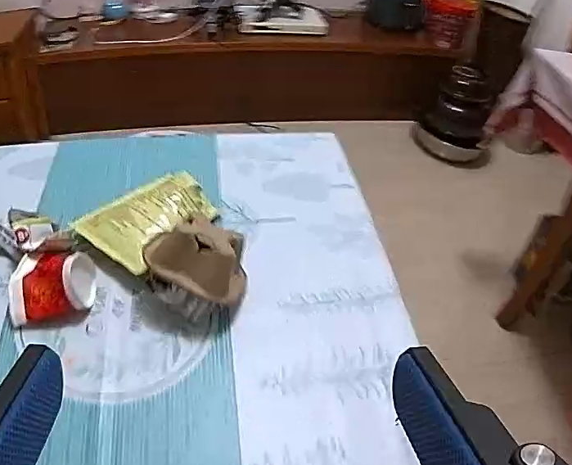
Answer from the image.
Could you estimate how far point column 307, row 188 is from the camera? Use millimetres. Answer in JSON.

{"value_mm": 742}

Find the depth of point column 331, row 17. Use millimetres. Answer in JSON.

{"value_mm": 2341}

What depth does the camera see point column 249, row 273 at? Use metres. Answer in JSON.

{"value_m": 0.607}

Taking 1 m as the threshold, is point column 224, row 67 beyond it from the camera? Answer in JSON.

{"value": true}

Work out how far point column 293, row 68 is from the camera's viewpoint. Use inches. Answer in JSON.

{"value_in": 83.5}

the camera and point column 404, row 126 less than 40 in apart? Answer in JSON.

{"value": false}

